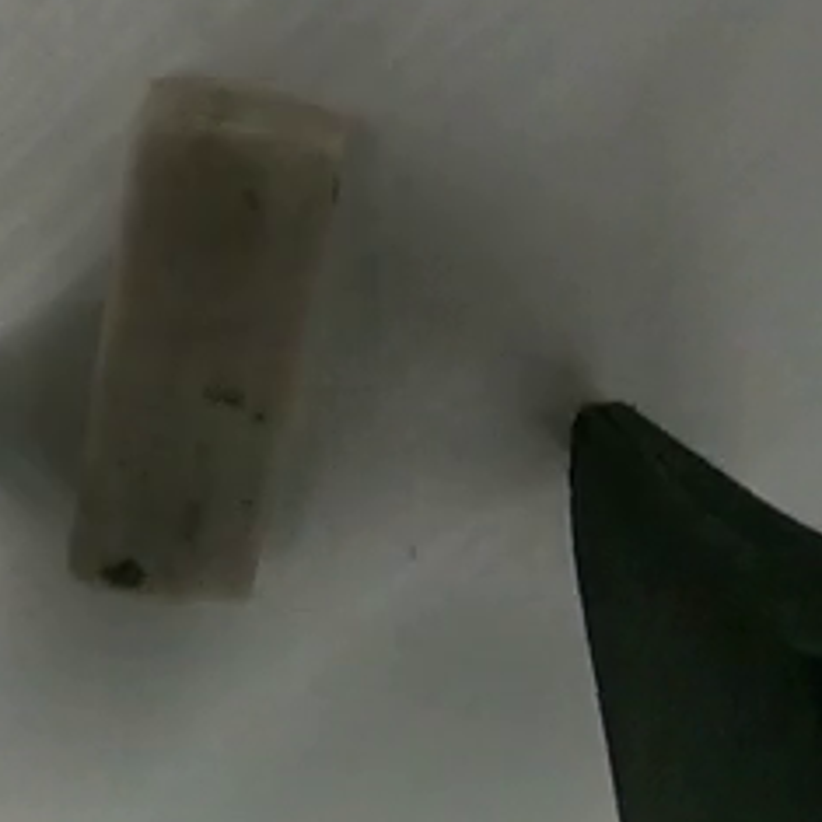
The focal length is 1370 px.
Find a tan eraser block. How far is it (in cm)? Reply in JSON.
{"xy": [236, 166], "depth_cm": 12.8}
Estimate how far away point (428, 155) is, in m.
0.14
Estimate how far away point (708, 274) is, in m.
0.14
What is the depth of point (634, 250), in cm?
14.1
